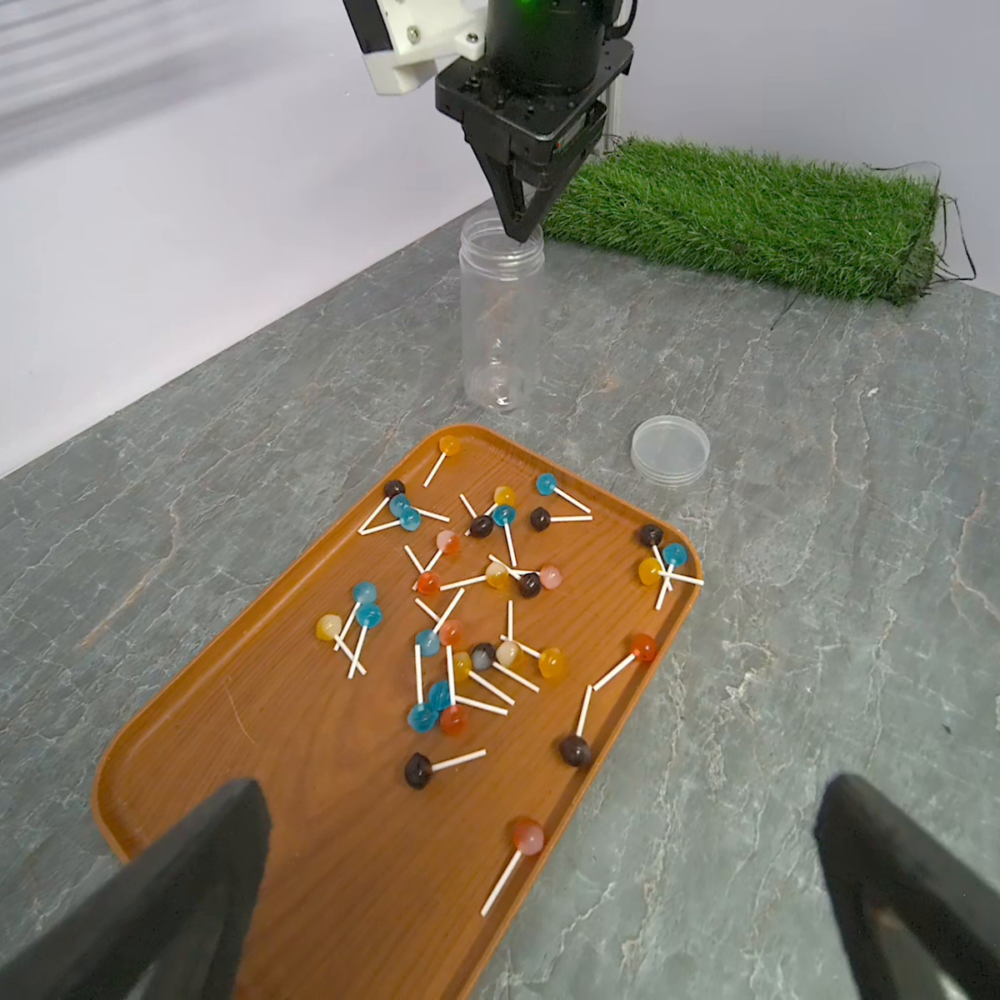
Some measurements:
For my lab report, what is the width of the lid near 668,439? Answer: around 5.5 cm
